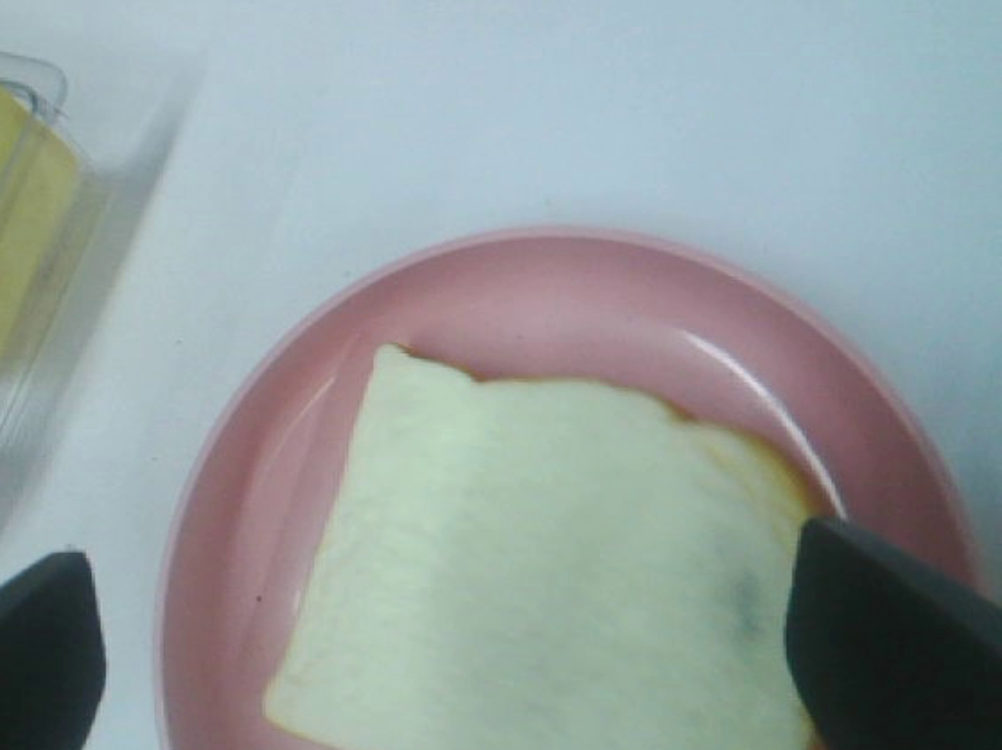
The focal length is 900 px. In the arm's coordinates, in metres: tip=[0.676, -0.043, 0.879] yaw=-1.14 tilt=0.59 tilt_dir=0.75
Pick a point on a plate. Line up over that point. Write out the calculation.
Plate: at (649, 314)
Going straight down, the gripper lands at: (510, 572)
Error right in the image ~ 0.039 m
Error up in the image ~ 0.071 m
Image right, in the arm's axes = (cos(yaw), sin(yaw)) = (cos(-1.14), sin(-1.14)) = (0.418, -0.909)
Image up, in the arm's axes = (-sin(yaw), cos(yaw)) = (0.909, 0.418)
Move = error right * image right + error up * image up = 0.039 * (0.418, -0.909) + 0.071 * (0.909, 0.418) = (0.081, -0.006) m
Target = tip + move = (0.676, -0.043) + (0.081, -0.006) = (0.757, -0.049) m
Length of the move = sqrt(0.081**2 + (-0.006)**2) = 0.081 m
Lined up before moving (within 0.02 m)? 0.081 >= 0.02, so no
